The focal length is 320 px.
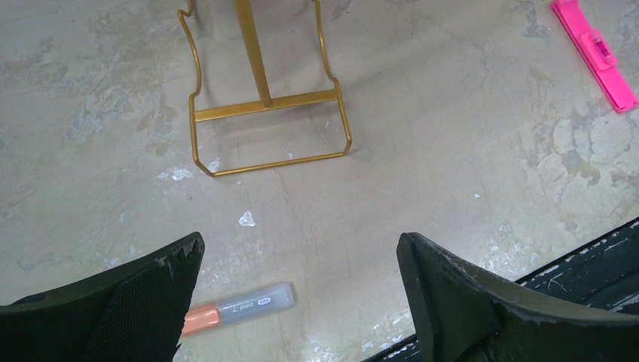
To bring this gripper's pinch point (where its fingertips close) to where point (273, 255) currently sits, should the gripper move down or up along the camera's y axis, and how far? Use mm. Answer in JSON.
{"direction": "down", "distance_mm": 50}

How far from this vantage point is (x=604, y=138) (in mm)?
373

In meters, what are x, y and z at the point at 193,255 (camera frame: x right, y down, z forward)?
(-0.055, 0.030, 0.135)

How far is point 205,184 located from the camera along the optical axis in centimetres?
35.3

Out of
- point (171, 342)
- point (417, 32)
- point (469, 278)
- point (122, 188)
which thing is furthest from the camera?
point (417, 32)

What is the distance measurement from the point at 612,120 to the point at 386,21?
29.3cm

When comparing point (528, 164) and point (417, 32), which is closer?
point (528, 164)

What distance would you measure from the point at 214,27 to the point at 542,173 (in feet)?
1.384

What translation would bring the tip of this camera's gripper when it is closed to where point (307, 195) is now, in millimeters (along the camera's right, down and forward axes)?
(-10, -12, 205)

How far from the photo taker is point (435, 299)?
0.375 ft

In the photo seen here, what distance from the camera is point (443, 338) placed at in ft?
0.357

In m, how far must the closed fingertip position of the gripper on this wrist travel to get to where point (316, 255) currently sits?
0.199

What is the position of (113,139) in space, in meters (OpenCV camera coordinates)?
(-0.237, -0.050, 0.361)

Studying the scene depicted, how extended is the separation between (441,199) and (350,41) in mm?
216

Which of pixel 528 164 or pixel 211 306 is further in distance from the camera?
pixel 528 164

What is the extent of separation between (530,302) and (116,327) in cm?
10.4

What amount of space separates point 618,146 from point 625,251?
0.120 metres

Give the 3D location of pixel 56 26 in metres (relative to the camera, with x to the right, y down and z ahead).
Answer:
(-0.323, -0.191, 0.387)

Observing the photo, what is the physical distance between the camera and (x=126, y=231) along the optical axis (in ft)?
1.120

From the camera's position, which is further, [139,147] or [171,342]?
[139,147]

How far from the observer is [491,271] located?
0.342 m

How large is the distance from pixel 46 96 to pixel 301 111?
295mm

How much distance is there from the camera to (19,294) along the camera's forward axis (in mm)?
327

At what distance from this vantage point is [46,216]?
0.343 meters

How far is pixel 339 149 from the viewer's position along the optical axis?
1.195ft

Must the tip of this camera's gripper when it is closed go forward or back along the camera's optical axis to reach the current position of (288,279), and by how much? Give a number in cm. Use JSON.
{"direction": "forward", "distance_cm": 18.8}

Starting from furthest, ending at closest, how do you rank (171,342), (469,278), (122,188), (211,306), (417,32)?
(417,32), (122,188), (211,306), (171,342), (469,278)
